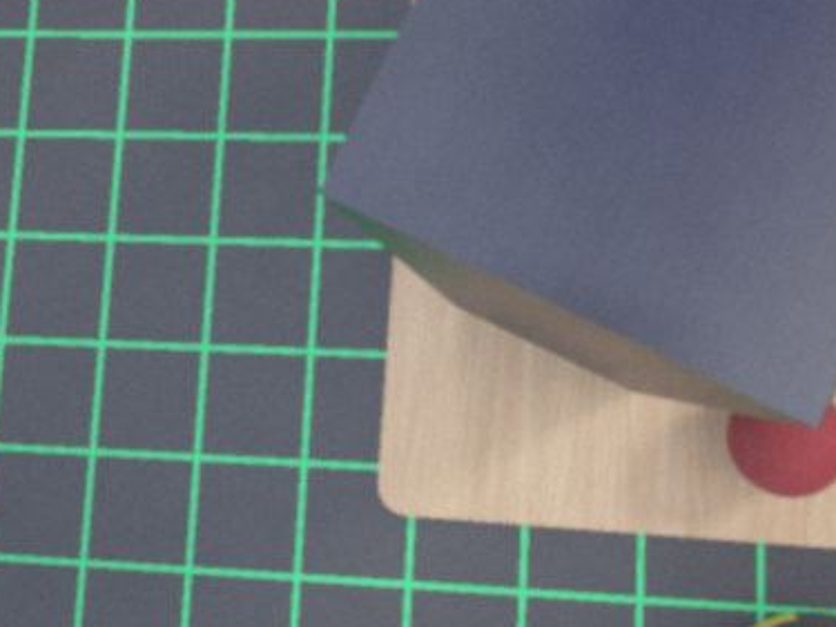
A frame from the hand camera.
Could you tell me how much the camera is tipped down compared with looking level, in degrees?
79
